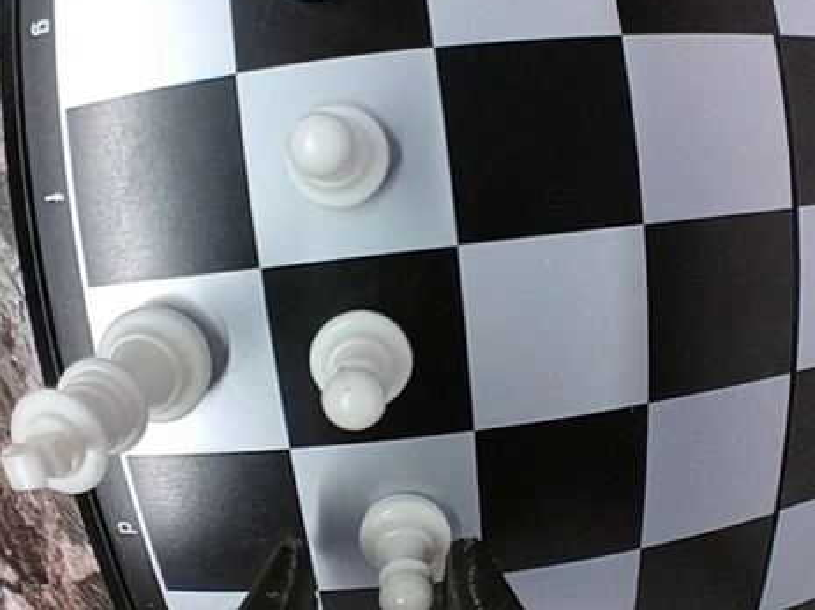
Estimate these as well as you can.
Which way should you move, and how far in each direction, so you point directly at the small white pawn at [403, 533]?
4mm right and 5mm up
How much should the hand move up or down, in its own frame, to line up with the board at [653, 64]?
78mm up
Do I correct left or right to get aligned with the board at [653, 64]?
right
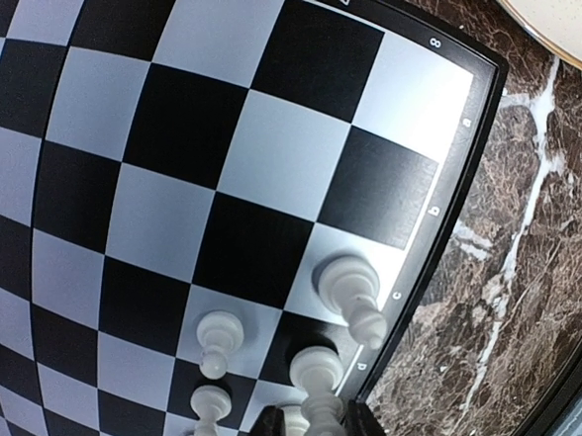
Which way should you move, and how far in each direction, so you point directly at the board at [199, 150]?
34mm left and 72mm up
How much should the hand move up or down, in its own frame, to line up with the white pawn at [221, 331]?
17mm up
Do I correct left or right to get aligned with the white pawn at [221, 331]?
left
